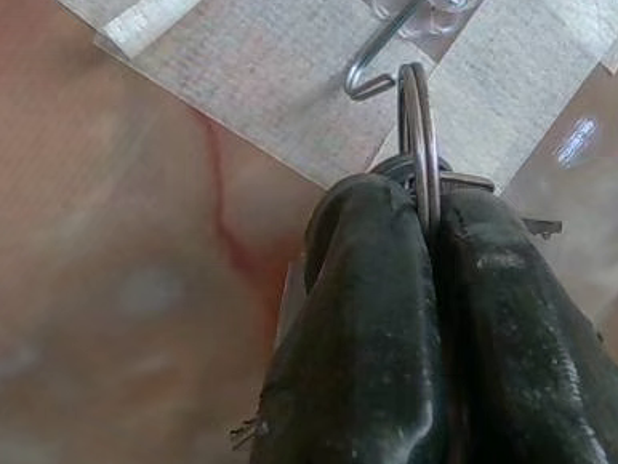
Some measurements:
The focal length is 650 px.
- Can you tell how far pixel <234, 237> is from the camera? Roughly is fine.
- Somewhere near 5 in.
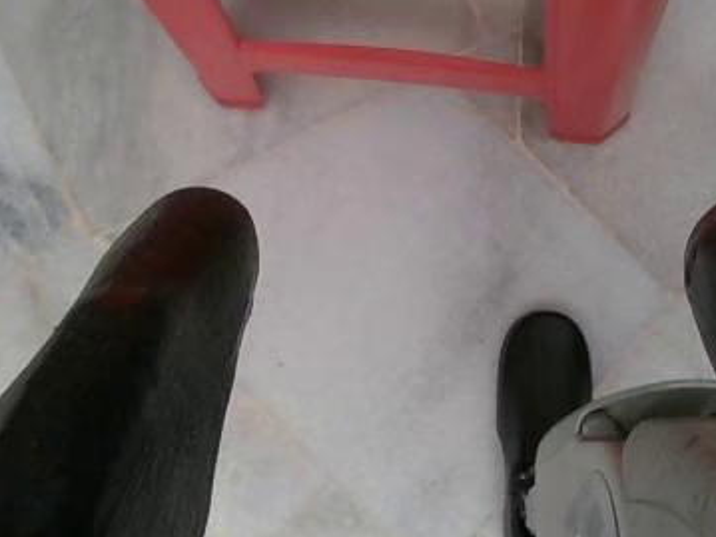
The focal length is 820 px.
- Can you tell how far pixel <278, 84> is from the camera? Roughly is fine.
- Somewhere near 26 in.
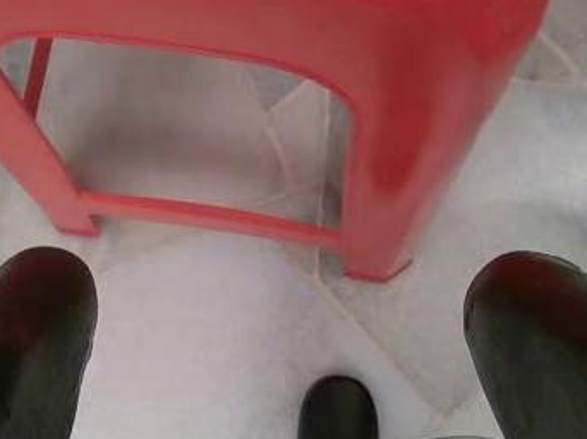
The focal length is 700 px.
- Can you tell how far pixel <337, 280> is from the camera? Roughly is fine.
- Somewhere near 25 in.
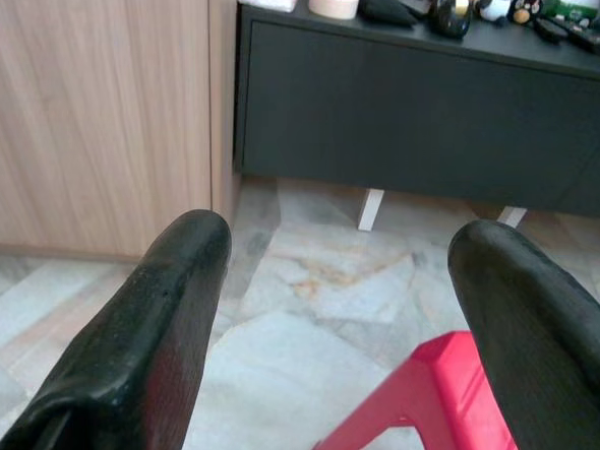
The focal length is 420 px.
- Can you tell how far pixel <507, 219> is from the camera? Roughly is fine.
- Somewhere near 45 in.
